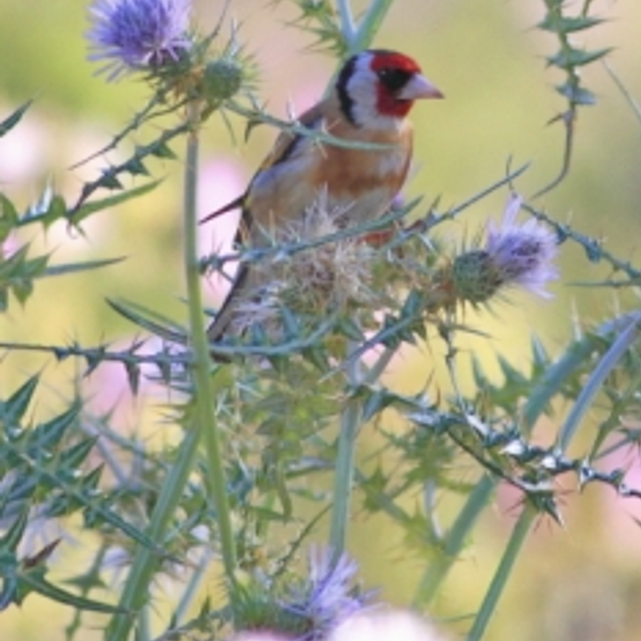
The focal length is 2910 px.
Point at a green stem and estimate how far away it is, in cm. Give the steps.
Pixel: (202, 356)
Edges: (191, 103), (229, 587)
Apparent span = √((229 − 191)² + (587 − 103)²) = 485 px
True span ≈ 14.9 cm
Depth = focal length × true span / apparent span = 2910 × 14.9 / 485 = 89.4 cm
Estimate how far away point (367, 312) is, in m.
0.977
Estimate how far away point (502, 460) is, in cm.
91.6
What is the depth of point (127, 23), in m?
0.954
